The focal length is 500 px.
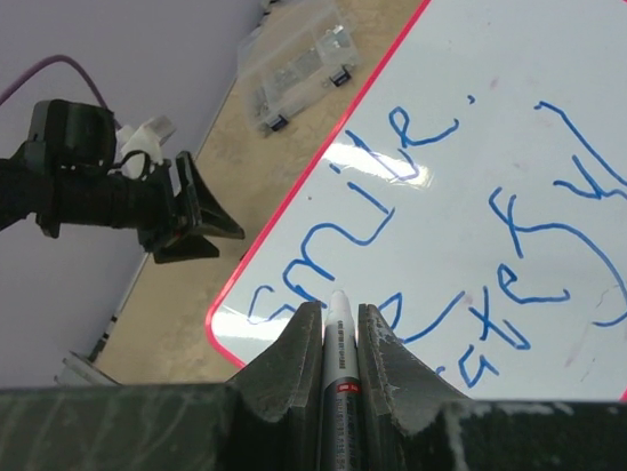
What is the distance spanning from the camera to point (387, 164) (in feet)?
1.28

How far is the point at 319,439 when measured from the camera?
9.8cm

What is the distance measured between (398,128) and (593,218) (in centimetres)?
16.5

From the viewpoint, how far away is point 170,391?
3.6 cm

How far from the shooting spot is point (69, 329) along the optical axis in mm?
827

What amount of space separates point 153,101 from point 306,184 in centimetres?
57.0

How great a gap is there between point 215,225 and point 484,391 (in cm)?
34.7

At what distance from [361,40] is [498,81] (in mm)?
403

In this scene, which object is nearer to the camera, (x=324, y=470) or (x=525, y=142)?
(x=324, y=470)

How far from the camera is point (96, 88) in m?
0.78

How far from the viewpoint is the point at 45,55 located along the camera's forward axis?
2.425 ft

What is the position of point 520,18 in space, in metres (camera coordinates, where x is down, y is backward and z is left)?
(-0.174, -0.383, -0.166)

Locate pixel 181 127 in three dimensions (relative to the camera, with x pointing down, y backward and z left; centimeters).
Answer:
(-19.5, -91.2, 23.7)

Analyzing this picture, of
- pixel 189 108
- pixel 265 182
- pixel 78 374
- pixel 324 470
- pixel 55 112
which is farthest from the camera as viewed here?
pixel 189 108

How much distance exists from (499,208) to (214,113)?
2.313 feet

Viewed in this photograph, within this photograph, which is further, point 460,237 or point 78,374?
point 78,374

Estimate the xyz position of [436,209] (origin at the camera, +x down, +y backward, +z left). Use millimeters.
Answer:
(-20, -381, -97)

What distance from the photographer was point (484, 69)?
0.38 metres

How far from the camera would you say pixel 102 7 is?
2.570 ft

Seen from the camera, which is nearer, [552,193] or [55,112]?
[552,193]

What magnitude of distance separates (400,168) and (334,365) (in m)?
0.30

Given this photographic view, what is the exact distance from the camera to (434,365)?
37.0 cm

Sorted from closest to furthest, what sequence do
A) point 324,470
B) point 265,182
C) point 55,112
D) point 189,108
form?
point 324,470
point 55,112
point 265,182
point 189,108
